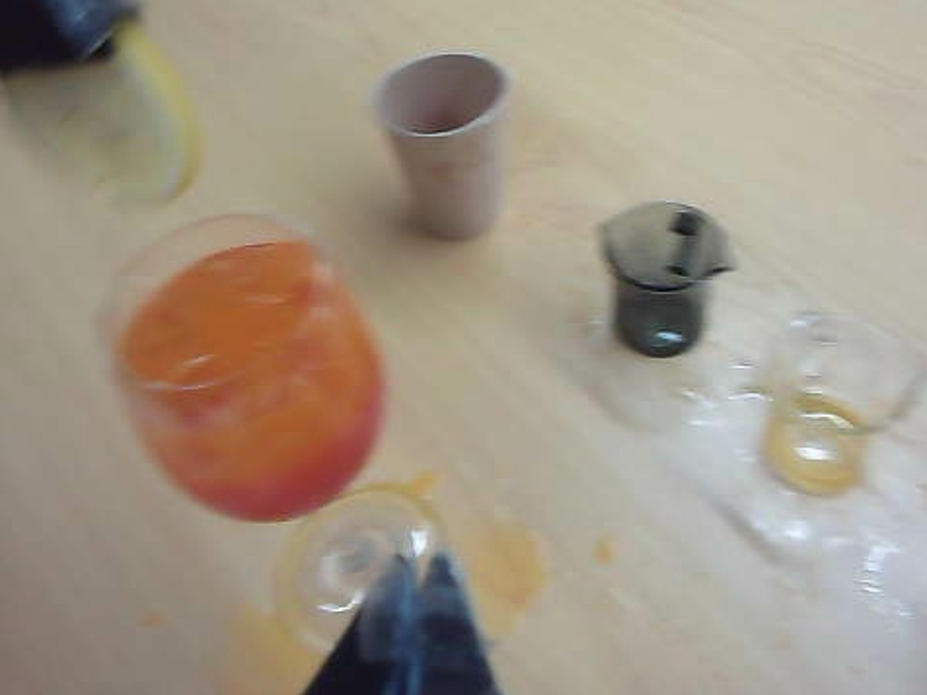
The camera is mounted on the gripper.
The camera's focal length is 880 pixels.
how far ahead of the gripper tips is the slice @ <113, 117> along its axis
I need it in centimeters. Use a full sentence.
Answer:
The forward offset of the slice @ <113, 117> from the gripper's fingertips along the approach axis is 15.8 cm.
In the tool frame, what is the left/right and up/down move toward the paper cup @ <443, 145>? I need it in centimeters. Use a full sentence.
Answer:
To center the paper cup @ <443, 145> on the tool axis, the gripper moves 3.2 cm to the left and 12.6 cm down.
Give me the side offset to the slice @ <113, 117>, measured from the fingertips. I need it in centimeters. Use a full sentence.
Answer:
The side-to-side move that centers the gripper on the slice @ <113, 117> is 10.1 cm to the left.
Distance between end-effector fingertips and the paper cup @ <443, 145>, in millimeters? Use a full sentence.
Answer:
The separation between the fingertips and the paper cup @ <443, 145> measures 381 mm.
